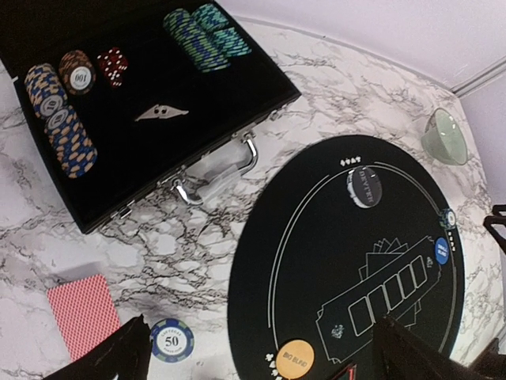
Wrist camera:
The arm's lateral step to align the jaws with the black case at (225, 100) is 1.5 inches left.
In the gripper's forward direction, the gap from the tips to the black case at (225, 100) measures 9.8 inches.
